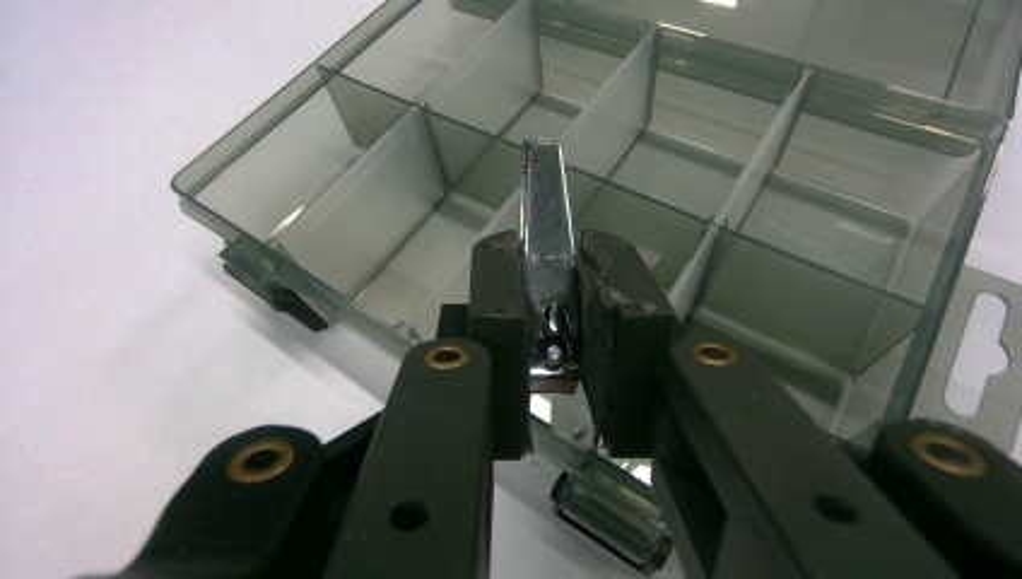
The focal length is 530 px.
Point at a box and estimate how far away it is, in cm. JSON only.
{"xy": [415, 158], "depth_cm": 17.1}
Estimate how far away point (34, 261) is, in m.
0.206
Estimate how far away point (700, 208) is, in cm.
17.9
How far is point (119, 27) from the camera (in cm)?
29.5
